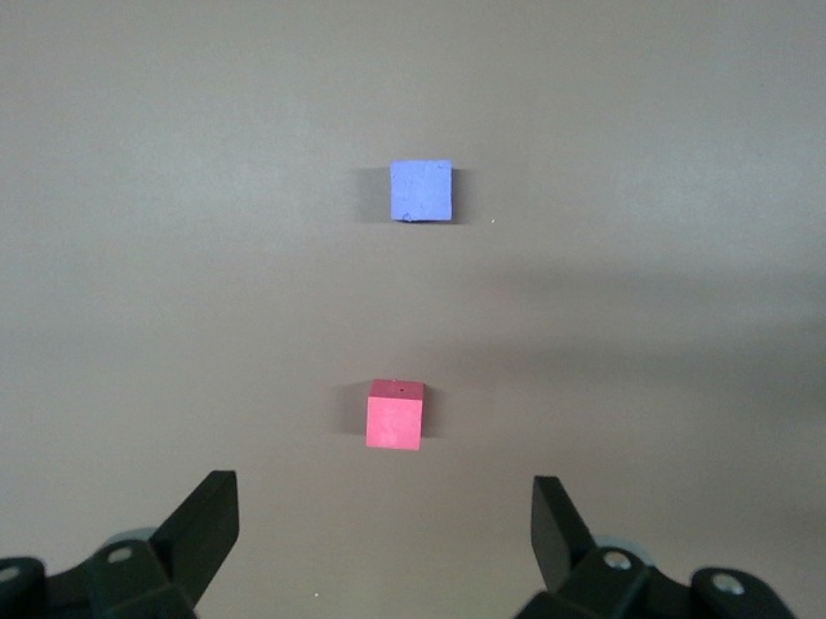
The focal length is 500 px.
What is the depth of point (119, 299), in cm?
58.8
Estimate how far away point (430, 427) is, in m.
0.61
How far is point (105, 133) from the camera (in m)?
0.55
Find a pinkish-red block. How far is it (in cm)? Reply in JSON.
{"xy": [396, 400], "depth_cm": 54.7}
